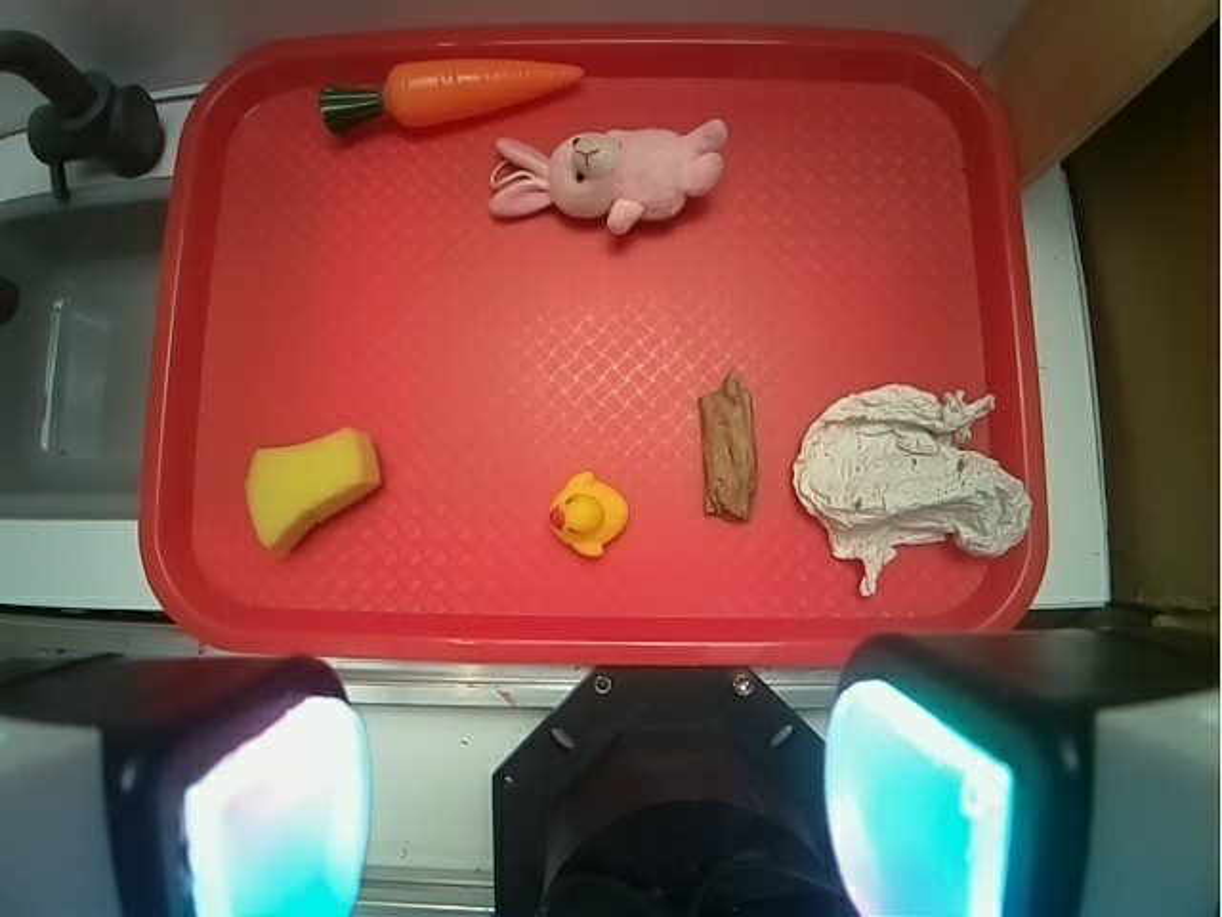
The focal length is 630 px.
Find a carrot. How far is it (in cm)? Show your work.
Pixel: (461, 90)
Opposite edges: (319, 107), (581, 75)
Size in the image = sqrt((581 - 319)^2 + (107 - 75)^2) = 264 px
Real size: about 13.8 cm
Distance = focal length * real size / size in the image = 630 * 13.8 / 264 = 32.9 cm
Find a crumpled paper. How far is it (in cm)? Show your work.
Pixel: (907, 480)
Opposite edges: (880, 388), (927, 543)
Size in the image = sqrt((927 - 880)^2 + (543 - 388)^2) = 162 px
Real size: about 7.5 cm
Distance = focal length * real size / size in the image = 630 * 7.5 / 162 = 29.2 cm
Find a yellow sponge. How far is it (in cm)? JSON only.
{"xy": [310, 488], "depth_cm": 29.9}
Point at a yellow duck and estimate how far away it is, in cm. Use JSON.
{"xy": [589, 512], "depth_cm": 29.2}
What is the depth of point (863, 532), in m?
0.285
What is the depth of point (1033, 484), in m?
0.278
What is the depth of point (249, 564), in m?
0.312
